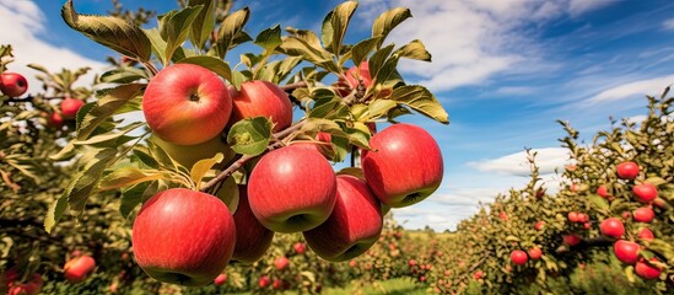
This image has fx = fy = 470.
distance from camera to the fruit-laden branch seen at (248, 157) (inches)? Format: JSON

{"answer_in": 14.2}

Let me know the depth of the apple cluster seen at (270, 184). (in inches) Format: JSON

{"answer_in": 14.1}

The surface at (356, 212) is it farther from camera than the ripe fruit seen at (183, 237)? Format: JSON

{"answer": true}

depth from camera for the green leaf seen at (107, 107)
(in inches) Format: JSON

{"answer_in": 13.7}

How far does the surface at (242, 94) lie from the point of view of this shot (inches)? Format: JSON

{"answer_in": 15.7}

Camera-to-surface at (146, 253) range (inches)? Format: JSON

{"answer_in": 13.8}

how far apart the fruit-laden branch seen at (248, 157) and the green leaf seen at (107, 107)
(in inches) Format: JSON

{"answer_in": 4.4}

